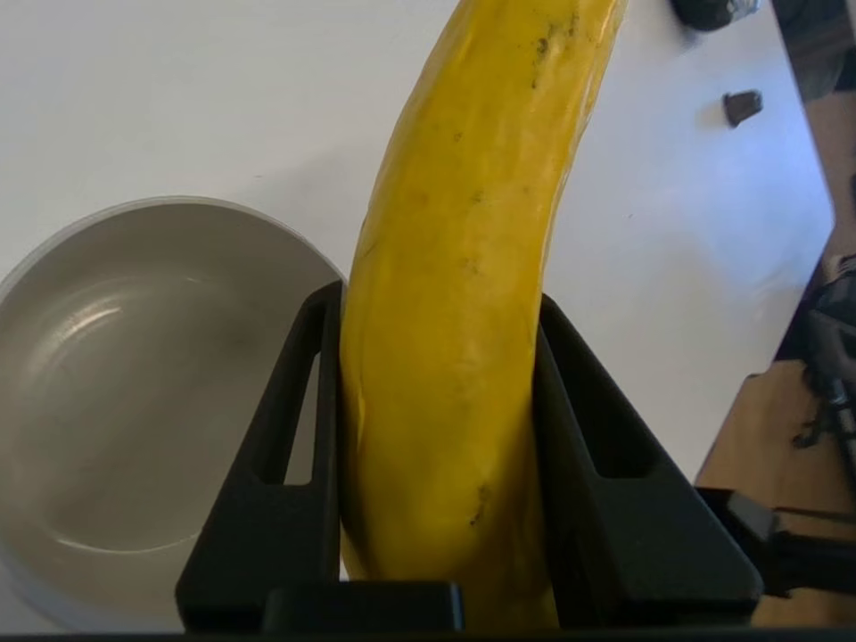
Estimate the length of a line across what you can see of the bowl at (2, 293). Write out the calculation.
Physical size ≈ 10.7 cm
Edge pixels: (21, 596), (204, 199)
Apparent size = √((204 - 21)² + (596 - 199)²) = 437 px
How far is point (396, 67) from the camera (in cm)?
29.3
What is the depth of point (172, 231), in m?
0.176
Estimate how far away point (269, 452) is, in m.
0.083
